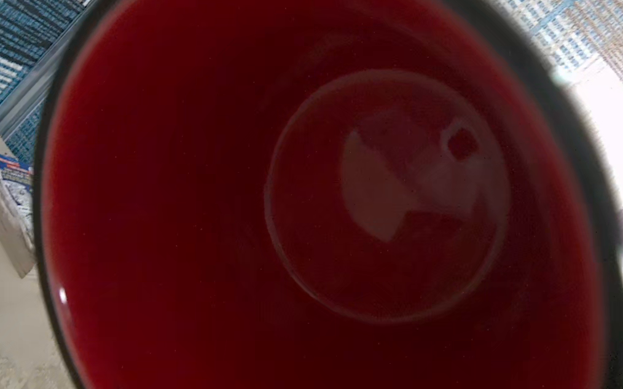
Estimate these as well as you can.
1. Can you tell how far the point at (80, 47) is from the camera (centimetres)? Digits only.
5.8
2. Can you tell how far the point at (595, 43) is from the camera (centimetres)? Digits only.
69.4
3. Can you tell how far the point at (3, 149) is from the camera (centimetres)? Digits only.
63.2
4. Can you tell how far the point at (614, 72) is from the camera (centimetres)? Digits only.
69.5
5. Can you tell how far the point at (587, 40) is from the camera (centimetres)? Digits only.
69.4
